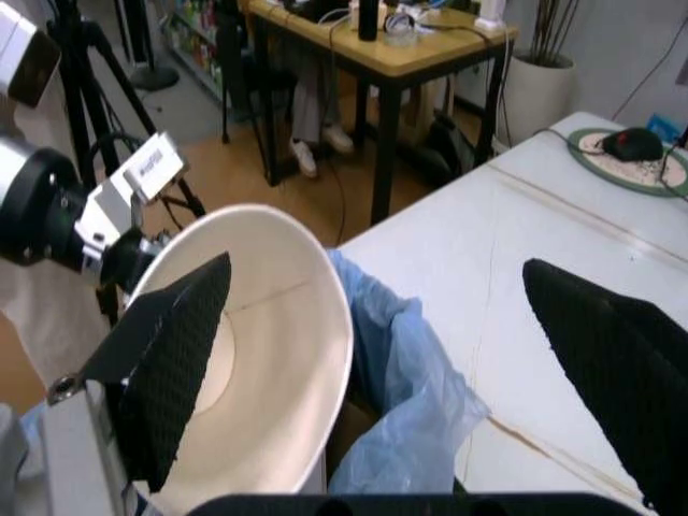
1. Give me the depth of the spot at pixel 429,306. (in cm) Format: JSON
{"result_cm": 42.3}
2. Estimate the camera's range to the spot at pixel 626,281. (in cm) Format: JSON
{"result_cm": 45.6}
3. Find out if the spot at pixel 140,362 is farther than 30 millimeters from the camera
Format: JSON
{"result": true}
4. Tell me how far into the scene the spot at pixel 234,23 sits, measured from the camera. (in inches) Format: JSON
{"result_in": 68.3}
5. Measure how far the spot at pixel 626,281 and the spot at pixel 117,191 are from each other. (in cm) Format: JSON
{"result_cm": 58.2}
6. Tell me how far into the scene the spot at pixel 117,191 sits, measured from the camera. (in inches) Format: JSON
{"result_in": 9.9}
